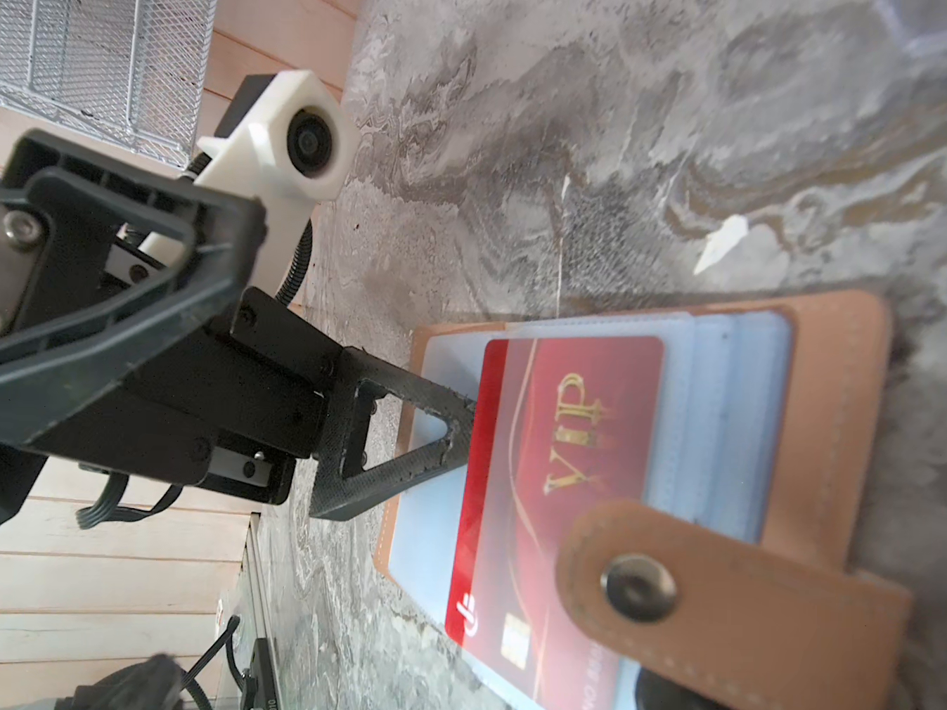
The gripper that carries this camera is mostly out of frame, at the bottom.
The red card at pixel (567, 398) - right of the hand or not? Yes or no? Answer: Yes
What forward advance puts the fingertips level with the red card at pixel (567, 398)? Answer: Roughly 46 mm
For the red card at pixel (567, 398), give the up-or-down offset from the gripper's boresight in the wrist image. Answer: Up: 37 mm
